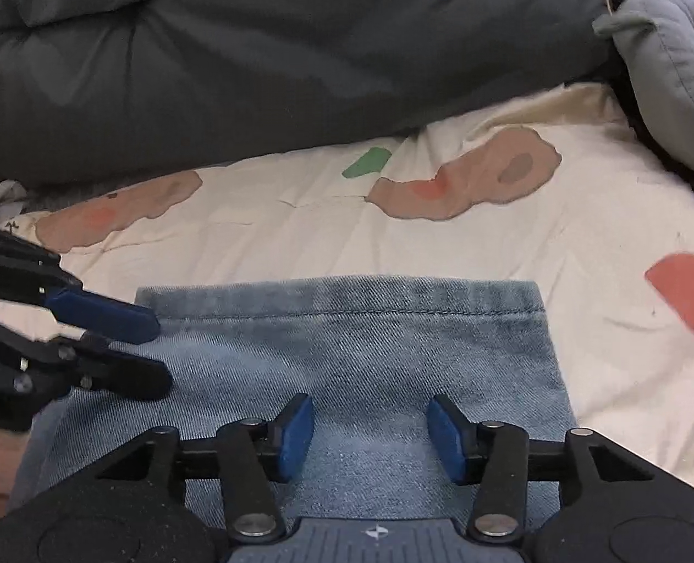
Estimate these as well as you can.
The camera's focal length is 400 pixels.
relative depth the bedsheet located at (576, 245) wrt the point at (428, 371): 7.6cm
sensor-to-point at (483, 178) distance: 28.8cm
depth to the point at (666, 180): 23.1cm
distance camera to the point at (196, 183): 37.2cm
